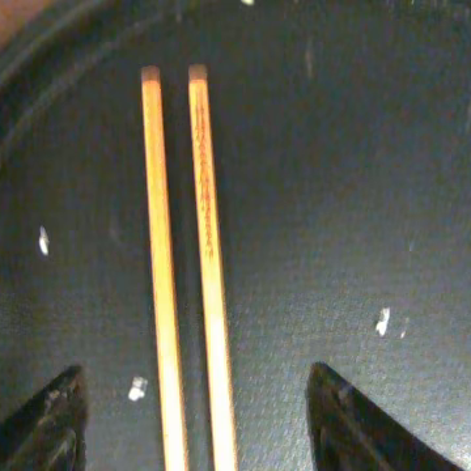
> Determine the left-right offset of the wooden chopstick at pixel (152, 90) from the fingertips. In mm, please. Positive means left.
20
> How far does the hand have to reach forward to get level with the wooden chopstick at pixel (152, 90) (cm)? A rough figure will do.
12
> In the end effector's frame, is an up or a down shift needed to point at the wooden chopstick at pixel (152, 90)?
up
